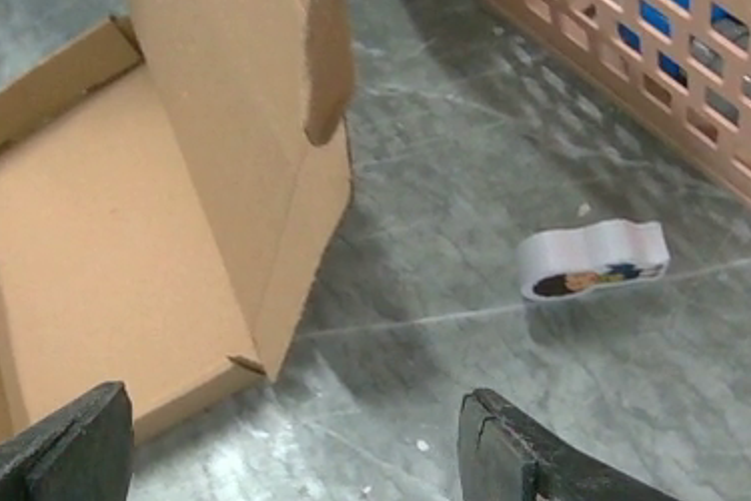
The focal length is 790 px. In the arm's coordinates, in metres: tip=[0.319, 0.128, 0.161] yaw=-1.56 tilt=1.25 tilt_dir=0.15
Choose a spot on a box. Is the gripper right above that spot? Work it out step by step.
Box: at (135, 211)
Where the gripper would land: (482, 485)
Gap right in the picture ~ -0.162 m
Gap up in the picture ~ 0.139 m
Picture right, in the arm's axes = (cos(yaw), sin(yaw)) = (cos(-1.56), sin(-1.56)) = (0.011, -1.000)
Picture up, in the arm's axes = (-sin(yaw), cos(yaw)) = (1.000, 0.011)
Move = gap right * picture right + gap up * picture up = -0.162 * (0.011, -1.000) + 0.139 * (1.000, 0.011) = (0.137, 0.164) m
Target = tip + move = (0.319, 0.128) + (0.137, 0.164) = (0.456, 0.292) m
Distance to move = sqrt(0.137**2 + 0.164**2) = 0.214 m
Lined up (within 0.02 m)? 0.214 >= 0.02, so no
